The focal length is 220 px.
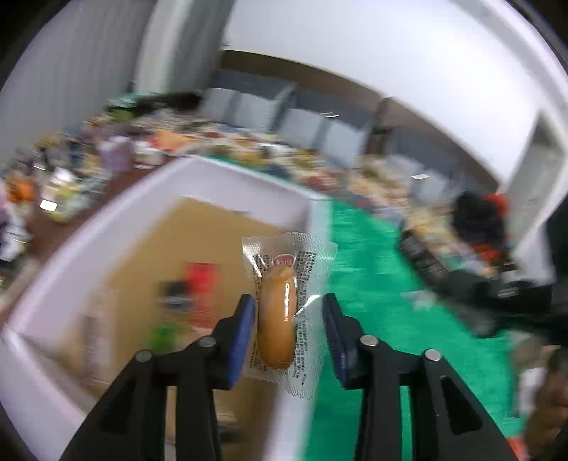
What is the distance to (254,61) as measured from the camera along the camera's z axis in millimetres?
1152

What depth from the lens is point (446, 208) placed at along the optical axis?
1198 millimetres

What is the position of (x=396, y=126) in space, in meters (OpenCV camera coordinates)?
(0.729, -0.781, 1.179)

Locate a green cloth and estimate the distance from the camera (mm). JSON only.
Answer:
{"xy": [376, 270], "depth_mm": 498}

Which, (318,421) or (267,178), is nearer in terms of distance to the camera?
(318,421)

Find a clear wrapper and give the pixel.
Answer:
(277, 316)

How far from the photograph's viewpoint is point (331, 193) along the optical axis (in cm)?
91.4

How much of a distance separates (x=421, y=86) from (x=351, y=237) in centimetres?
142.9

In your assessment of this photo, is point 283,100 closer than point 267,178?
No

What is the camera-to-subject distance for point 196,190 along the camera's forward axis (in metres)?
0.465

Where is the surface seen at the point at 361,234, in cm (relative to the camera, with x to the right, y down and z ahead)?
(21.2, -2.5, 59.4)

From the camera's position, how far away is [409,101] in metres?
1.121

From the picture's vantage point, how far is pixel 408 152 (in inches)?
46.76

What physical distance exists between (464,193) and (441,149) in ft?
1.138

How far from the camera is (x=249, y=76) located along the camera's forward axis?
3.809 feet

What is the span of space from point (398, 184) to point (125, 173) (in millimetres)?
1385

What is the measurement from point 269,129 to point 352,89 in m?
0.647

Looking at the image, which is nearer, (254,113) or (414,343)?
(414,343)

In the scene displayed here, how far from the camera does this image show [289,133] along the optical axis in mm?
1227

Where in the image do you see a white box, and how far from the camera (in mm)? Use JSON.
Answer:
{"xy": [249, 181], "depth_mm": 433}
